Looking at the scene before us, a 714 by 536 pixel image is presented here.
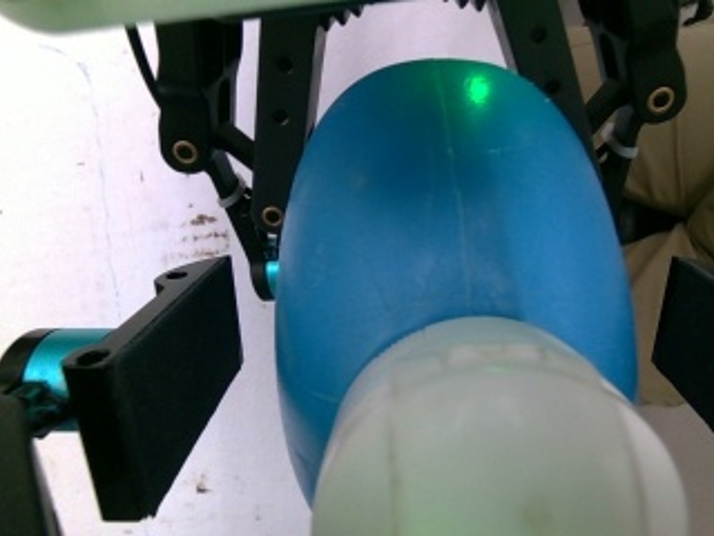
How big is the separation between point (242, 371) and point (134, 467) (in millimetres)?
259

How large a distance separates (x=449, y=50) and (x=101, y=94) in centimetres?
22.4

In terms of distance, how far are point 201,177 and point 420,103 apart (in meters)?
0.267

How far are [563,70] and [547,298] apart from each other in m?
0.057

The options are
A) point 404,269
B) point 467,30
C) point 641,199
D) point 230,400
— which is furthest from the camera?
point 641,199

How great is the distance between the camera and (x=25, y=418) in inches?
2.65

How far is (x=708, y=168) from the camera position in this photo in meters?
0.425

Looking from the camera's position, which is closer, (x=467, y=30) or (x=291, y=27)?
(x=291, y=27)

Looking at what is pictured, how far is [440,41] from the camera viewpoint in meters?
0.306

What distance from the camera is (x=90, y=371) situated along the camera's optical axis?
0.071 metres

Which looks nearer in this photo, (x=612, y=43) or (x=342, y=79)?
(x=612, y=43)

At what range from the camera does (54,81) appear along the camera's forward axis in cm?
32.5

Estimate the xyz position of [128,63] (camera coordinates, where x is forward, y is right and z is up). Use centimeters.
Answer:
(32.1, -14.4, 13.0)

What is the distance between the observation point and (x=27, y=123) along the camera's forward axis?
1.078 ft

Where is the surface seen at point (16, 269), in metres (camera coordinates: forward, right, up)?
(0.335, -0.219, -0.001)

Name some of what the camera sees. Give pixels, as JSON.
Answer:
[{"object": "white cap", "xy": [500, 436]}]

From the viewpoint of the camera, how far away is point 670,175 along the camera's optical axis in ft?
1.452

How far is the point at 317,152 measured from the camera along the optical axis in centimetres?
8.9
